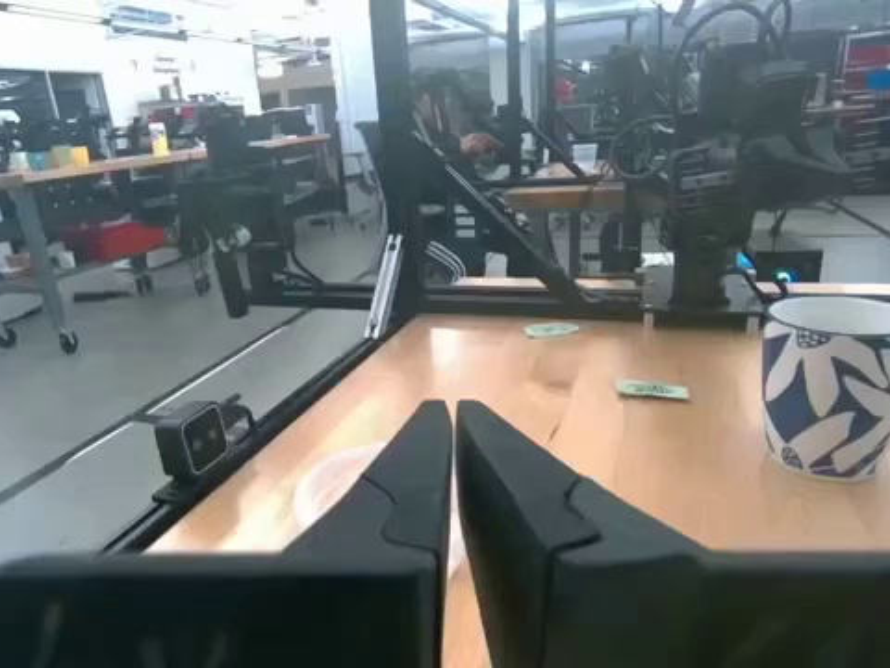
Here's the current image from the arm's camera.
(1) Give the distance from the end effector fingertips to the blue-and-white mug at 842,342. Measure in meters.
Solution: 0.357 m
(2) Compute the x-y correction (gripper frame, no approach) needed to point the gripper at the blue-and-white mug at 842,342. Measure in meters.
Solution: 0.256 m right, 0.074 m down
